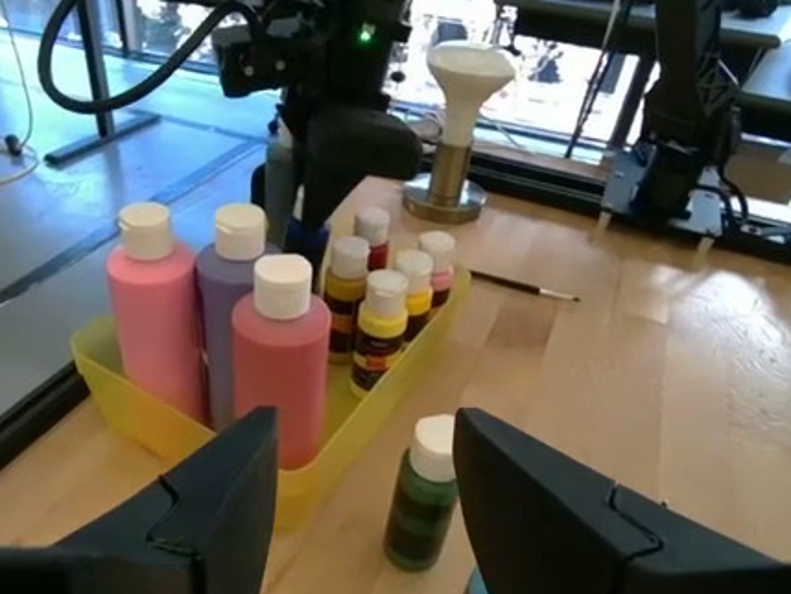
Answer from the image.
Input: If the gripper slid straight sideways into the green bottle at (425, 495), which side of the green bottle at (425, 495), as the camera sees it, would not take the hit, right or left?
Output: Right.
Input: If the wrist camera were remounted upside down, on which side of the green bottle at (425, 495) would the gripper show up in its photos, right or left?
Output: Right.
